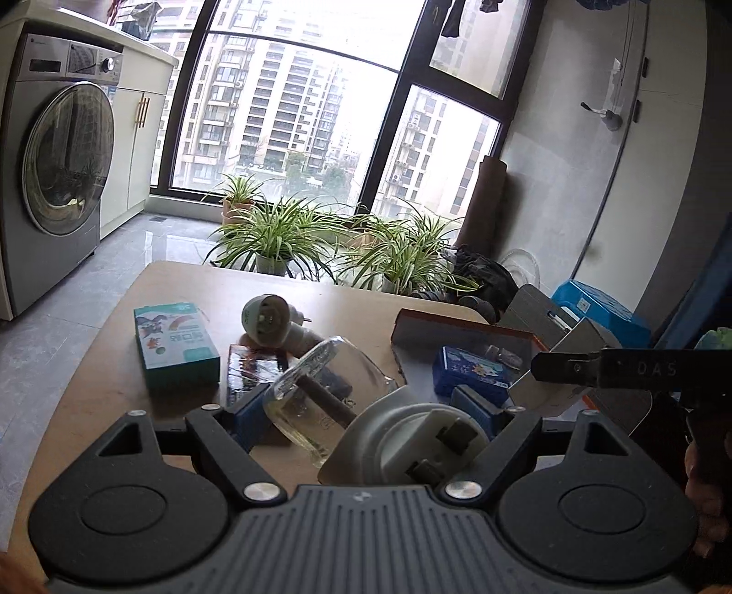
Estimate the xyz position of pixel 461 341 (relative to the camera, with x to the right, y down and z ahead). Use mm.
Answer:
(130, 39, 447)

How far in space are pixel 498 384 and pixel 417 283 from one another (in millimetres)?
1036

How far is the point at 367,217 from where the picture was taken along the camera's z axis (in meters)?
1.579

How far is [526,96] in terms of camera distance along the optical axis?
63.36 inches

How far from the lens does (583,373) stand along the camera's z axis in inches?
6.04

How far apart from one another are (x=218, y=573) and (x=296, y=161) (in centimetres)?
196.1

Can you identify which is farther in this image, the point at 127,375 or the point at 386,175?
the point at 386,175

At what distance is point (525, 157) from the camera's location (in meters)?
1.621

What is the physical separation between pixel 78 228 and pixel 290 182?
1222mm

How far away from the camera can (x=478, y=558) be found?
41 mm

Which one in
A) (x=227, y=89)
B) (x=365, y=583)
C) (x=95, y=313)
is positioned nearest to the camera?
(x=365, y=583)

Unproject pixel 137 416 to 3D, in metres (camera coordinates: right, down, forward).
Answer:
(-0.066, 0.031, 0.081)

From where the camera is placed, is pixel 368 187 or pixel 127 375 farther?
pixel 368 187

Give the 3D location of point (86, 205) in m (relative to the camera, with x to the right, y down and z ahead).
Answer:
(-0.931, -0.358, 0.817)

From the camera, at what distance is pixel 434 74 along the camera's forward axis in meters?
1.562

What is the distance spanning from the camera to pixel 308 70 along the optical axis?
1.490 m

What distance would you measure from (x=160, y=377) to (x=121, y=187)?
1453 mm

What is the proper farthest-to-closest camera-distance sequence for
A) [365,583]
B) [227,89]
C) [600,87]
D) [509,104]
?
[509,104], [227,89], [600,87], [365,583]

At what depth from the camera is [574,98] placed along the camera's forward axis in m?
1.228

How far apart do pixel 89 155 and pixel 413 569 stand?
4.237 feet

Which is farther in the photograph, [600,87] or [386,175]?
[386,175]

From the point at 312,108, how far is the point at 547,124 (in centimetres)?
128.7

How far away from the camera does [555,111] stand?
1377 mm
